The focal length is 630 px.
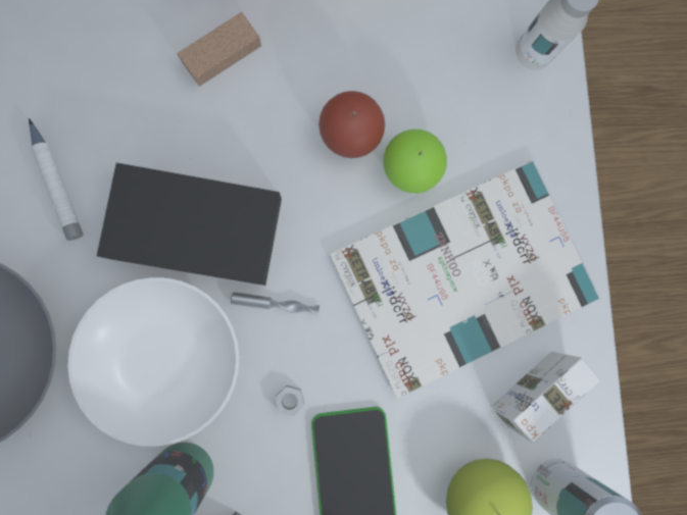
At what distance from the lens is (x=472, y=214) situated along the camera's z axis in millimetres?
648

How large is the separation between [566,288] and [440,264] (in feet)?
0.439

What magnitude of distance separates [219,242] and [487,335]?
282mm

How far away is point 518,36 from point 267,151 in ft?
0.977

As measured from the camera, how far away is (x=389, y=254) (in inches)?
25.26

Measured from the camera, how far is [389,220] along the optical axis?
0.655m

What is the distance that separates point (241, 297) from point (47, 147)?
242 millimetres

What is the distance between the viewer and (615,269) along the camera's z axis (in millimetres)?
1444

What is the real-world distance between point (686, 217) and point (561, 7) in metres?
1.092

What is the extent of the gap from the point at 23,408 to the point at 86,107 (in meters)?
0.300

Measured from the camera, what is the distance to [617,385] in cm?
65.2

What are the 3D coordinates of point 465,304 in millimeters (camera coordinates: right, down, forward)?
(125, 48, 641)

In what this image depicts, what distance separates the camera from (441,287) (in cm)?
64.1

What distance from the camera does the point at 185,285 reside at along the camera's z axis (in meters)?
0.609

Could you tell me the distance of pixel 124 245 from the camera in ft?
1.967

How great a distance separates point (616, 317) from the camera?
143.6 centimetres

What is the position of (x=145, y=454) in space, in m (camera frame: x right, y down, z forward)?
(-0.193, 0.193, 0.629)

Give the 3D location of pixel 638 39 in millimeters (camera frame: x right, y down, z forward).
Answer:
(710, -525, 1488)
